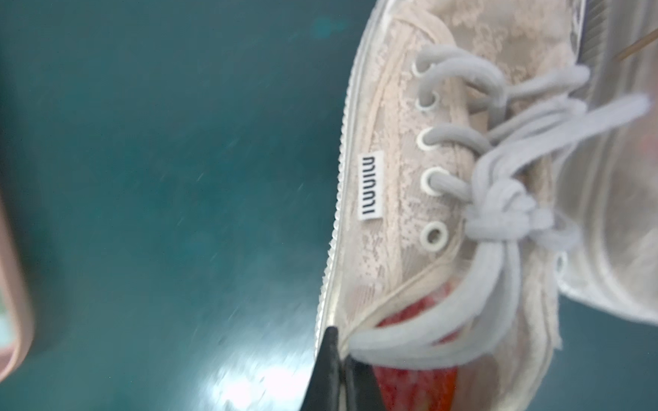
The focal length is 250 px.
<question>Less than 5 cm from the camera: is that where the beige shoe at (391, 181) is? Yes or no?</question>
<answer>no</answer>
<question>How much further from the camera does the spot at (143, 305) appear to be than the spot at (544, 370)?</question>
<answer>9.5 cm</answer>
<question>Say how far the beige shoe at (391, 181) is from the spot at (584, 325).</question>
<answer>16.5 cm</answer>
